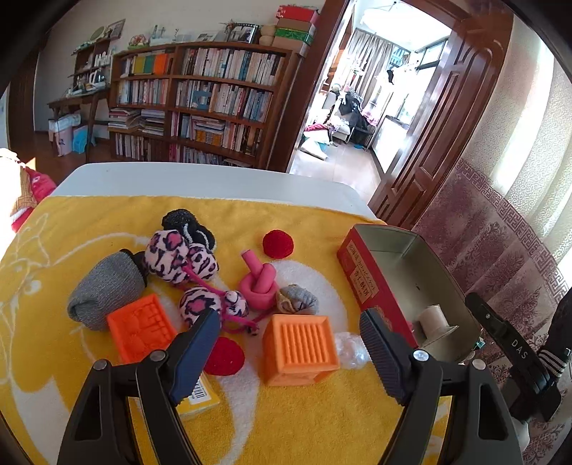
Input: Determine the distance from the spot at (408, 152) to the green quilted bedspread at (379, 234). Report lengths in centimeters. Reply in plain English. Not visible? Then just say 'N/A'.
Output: N/A
Input: What's the range from the camera to the pink knotted tube, in centimeters? Reply in plain English. Not visible? Then just say 'N/A'.
Output: Close to 23.7 centimetres.
Input: Give a pixel on the open doorway, and its distance along the optical axis in centimeters. Not visible? Then just say 'N/A'.
Output: (357, 118), 362.6 centimetres
Input: Find any leopard pompoms and give the pixel. Not visible? Then just say 'N/A'.
Output: (180, 258)
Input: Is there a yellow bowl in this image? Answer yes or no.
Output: No.
